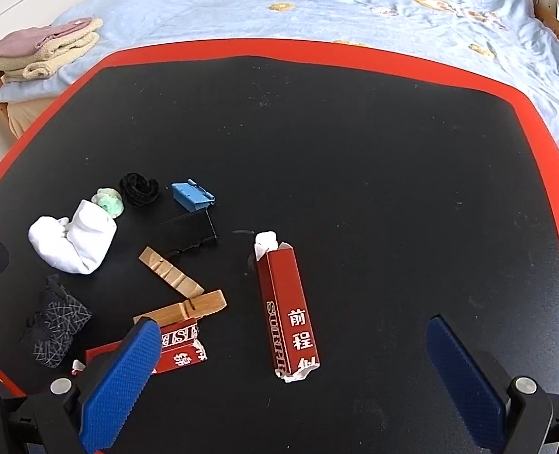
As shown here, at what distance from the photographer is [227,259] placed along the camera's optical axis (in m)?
0.215

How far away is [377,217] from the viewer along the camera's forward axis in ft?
0.737

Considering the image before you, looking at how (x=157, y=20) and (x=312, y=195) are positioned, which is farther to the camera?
(x=157, y=20)

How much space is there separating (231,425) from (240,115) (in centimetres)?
27.3

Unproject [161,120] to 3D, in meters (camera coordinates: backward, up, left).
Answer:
(-0.319, 0.116, 0.130)

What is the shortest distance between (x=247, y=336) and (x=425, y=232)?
0.472ft

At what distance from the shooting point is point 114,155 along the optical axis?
0.295m

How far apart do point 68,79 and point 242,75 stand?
53.5cm

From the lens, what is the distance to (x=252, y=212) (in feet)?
0.776

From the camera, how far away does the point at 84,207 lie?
204 millimetres

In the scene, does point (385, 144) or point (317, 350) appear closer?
point (317, 350)

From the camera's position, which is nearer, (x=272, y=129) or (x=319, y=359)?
(x=319, y=359)

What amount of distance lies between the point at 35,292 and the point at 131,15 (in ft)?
3.112

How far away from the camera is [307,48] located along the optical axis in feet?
1.301

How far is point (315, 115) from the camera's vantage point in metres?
0.300

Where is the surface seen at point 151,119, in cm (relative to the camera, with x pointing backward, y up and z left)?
(-32.3, 12.1, 14.4)

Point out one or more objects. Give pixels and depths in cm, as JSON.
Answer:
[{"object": "black table", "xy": [395, 185], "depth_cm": 24.1}, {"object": "bed", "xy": [343, 15], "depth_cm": 64.5}, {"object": "long red carton", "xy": [288, 309], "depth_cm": 17.6}]

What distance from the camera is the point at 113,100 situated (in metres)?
0.365
